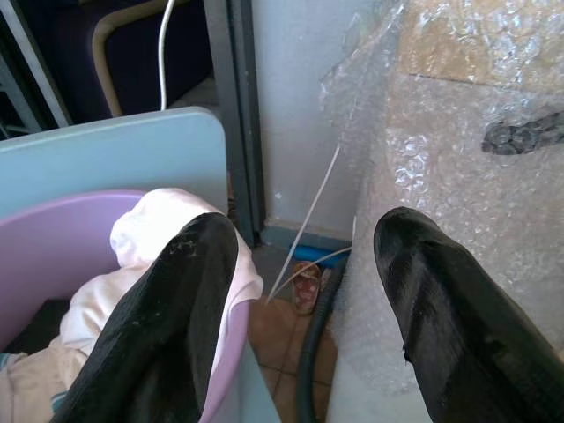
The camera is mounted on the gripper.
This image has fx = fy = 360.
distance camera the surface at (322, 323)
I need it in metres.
0.926
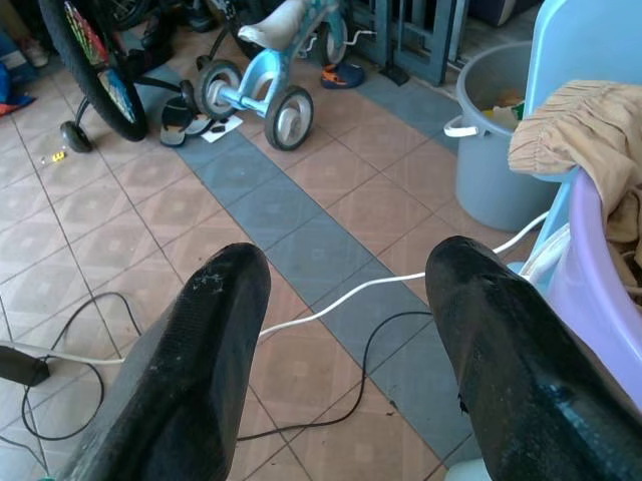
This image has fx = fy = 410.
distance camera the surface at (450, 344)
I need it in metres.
0.091
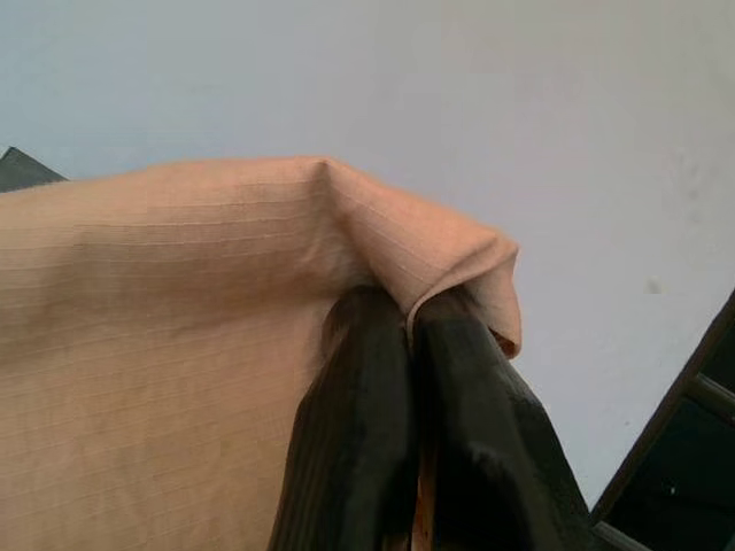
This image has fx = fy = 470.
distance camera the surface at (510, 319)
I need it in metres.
0.091
